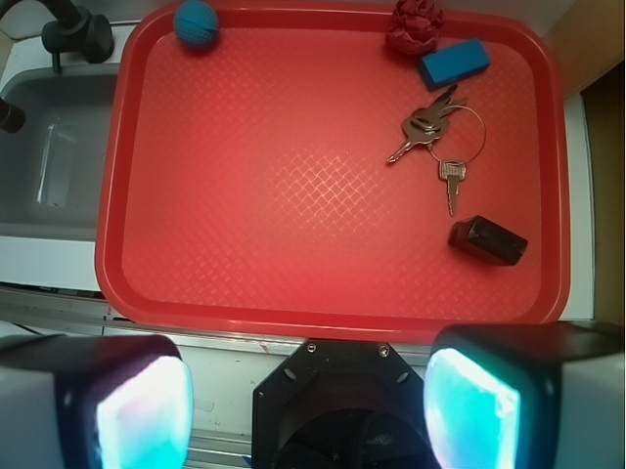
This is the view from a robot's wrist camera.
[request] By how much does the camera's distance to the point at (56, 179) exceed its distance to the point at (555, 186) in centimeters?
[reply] 4.4 centimetres.
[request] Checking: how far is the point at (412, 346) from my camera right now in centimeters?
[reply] 27.4 centimetres.
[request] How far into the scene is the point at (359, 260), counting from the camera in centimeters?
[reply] 28.5 centimetres.
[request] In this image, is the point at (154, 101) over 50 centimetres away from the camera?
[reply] No.
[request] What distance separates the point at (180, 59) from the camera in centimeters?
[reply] 30.6 centimetres.
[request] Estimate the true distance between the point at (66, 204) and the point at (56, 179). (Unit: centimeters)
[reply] 3.0 centimetres.
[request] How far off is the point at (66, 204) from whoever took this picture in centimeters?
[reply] 30.7 centimetres.
